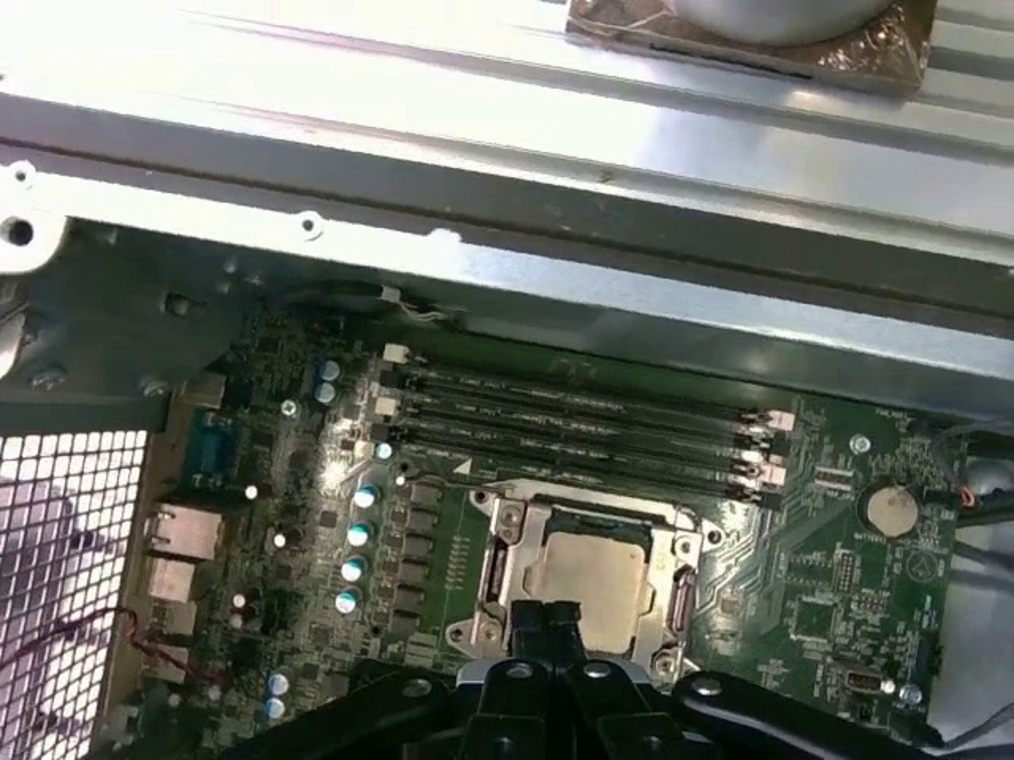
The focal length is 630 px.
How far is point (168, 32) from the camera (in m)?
0.28
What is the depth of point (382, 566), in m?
0.25
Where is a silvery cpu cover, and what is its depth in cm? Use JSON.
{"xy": [577, 510], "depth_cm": 24.7}
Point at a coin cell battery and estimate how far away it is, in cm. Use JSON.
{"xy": [886, 507], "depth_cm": 24.4}
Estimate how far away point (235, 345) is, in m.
0.25
